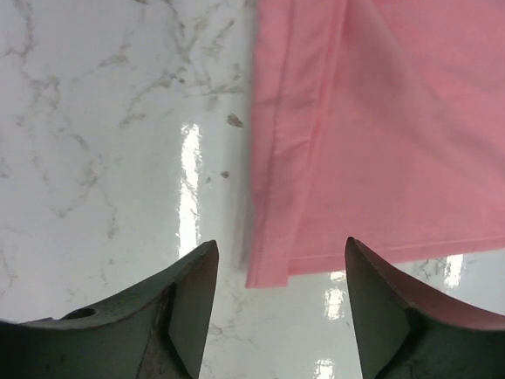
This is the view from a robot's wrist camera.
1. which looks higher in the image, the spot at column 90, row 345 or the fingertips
The fingertips are higher in the image.
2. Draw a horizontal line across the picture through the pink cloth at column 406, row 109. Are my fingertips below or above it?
The fingertips appear below the pink cloth at column 406, row 109 in the picture.
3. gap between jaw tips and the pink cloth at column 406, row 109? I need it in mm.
About 131 millimetres straight-line.
